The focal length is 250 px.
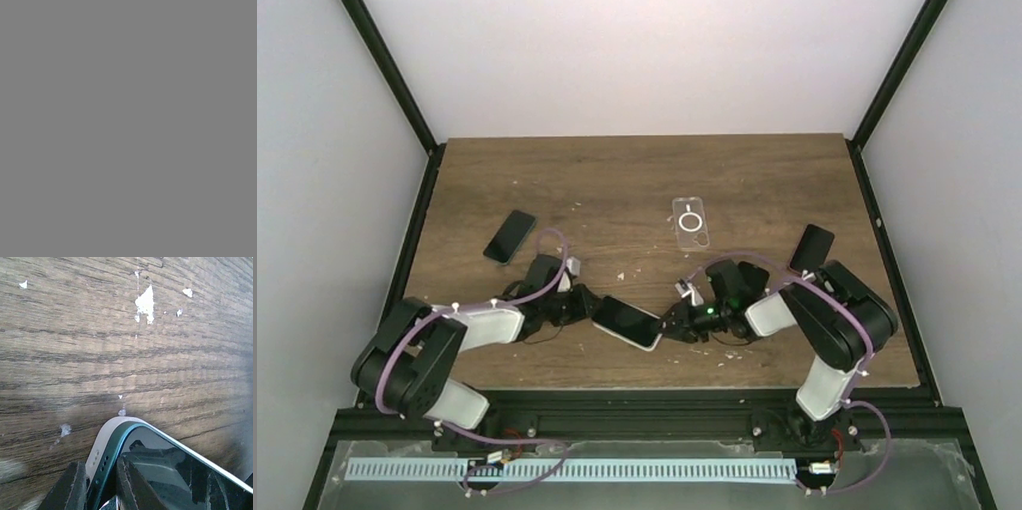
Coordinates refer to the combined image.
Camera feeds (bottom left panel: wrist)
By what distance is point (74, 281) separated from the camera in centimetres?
10.1

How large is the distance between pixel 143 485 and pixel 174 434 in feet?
0.29

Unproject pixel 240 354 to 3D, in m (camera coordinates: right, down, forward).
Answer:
(0.096, -0.025, 0.223)

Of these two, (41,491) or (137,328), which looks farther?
(137,328)

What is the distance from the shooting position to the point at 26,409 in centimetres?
8.8

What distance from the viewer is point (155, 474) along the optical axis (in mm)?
114

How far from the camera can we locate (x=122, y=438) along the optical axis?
10.2 cm

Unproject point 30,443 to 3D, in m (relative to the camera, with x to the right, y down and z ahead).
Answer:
(-0.036, 0.022, 0.089)

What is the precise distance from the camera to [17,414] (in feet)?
0.28

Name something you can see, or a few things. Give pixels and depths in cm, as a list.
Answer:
- white case (100, 448): 10.3 cm

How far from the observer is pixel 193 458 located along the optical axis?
0.14 metres

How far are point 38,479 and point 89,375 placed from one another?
0.154ft

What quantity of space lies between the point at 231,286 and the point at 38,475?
198mm

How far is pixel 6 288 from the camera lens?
81mm

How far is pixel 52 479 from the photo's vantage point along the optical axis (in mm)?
96

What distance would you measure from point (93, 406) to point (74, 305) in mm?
43

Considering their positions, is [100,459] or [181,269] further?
[181,269]

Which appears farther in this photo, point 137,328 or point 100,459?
point 137,328
